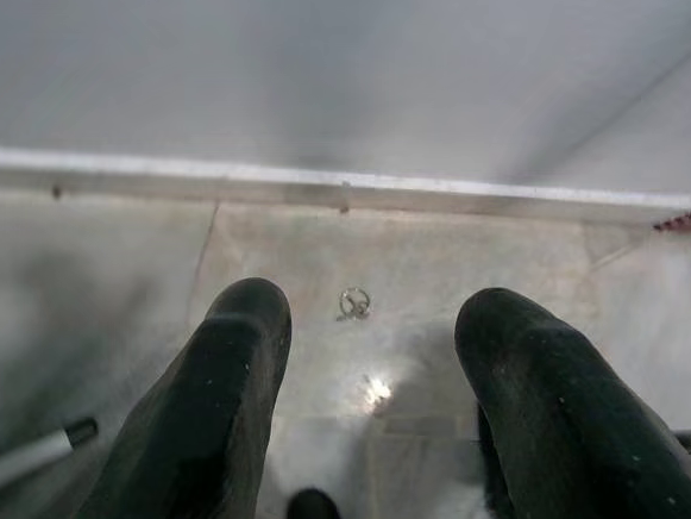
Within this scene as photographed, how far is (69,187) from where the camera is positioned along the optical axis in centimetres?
60.6

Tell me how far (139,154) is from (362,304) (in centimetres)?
33.8

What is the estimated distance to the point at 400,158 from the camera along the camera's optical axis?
569mm

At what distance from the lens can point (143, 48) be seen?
372 mm

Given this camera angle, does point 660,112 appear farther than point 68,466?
No

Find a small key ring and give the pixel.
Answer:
(355,301)

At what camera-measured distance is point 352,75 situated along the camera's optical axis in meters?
0.409

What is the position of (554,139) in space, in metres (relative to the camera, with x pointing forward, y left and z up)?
(0.523, -0.226, 0.129)

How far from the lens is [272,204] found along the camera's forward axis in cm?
66.7

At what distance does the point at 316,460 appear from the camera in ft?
2.009

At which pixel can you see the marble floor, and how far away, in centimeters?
[432, 277], 69.2 centimeters

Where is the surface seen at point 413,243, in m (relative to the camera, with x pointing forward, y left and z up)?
(0.696, -0.097, 0.022)

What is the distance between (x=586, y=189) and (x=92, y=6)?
61.2 cm

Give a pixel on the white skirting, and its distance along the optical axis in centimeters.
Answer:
(314, 181), 60.6 centimeters

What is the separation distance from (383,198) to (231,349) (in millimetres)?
595

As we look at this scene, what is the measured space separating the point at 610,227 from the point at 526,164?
27.6 cm

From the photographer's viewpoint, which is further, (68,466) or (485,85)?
(68,466)

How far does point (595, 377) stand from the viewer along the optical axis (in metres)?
0.066

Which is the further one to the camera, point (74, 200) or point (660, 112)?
point (74, 200)

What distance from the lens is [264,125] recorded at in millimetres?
490
